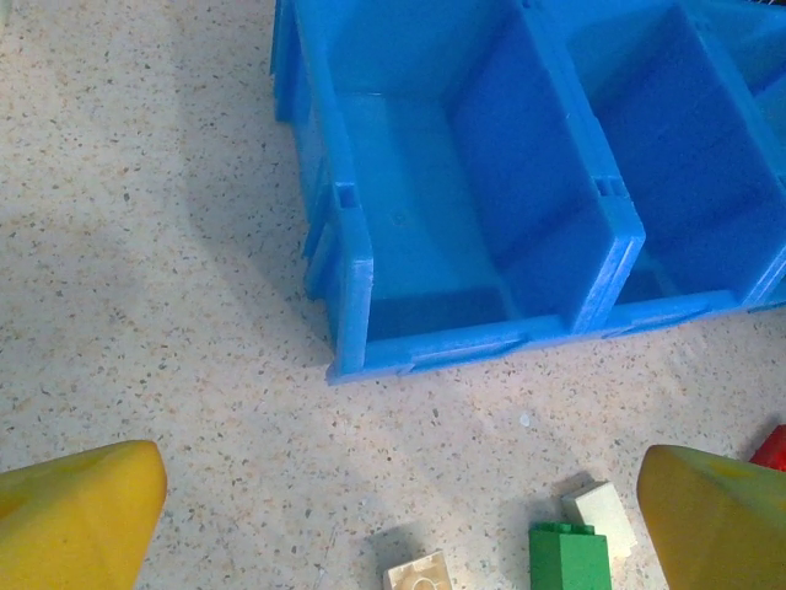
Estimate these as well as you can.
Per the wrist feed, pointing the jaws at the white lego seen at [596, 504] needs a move down.
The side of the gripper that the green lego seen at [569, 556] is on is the right.
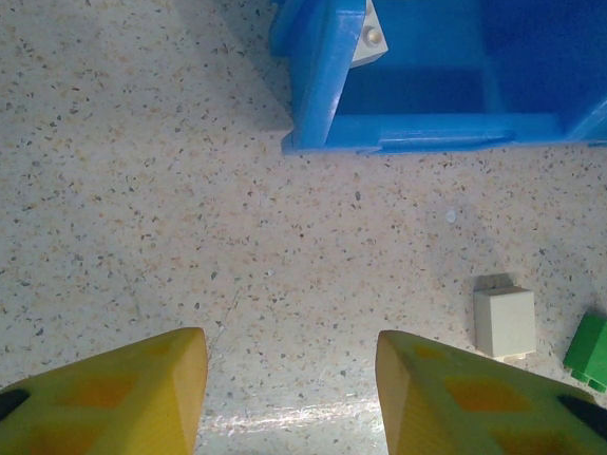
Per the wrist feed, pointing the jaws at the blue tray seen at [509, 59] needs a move up.
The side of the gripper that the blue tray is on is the right.
